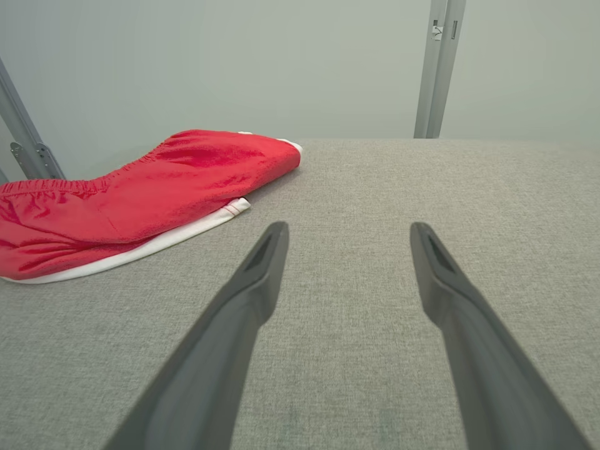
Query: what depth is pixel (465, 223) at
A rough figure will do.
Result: I'd say 25 centimeters.
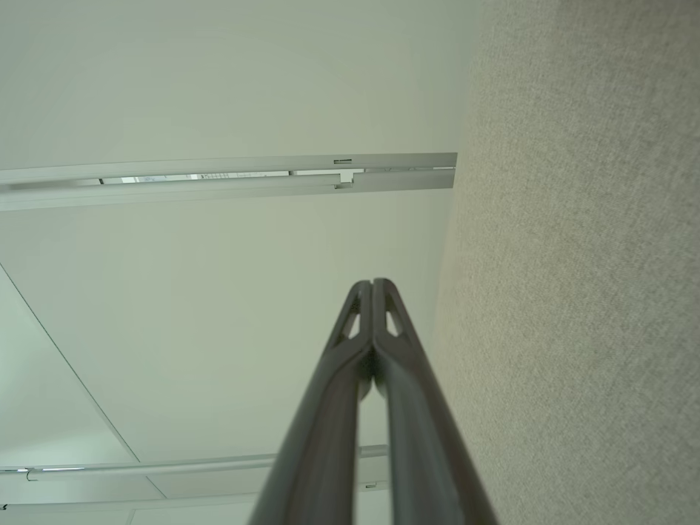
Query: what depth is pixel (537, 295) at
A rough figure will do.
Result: I'd say 23 centimeters.
